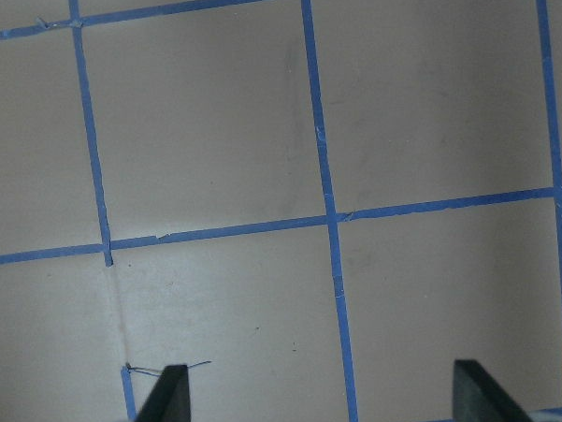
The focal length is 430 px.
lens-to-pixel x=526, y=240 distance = 0.455 meters.
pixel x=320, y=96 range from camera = 0.455 meters.
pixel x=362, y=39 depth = 0.449 meters.
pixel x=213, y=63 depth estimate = 0.458 meters.
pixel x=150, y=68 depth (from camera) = 0.462 meters.
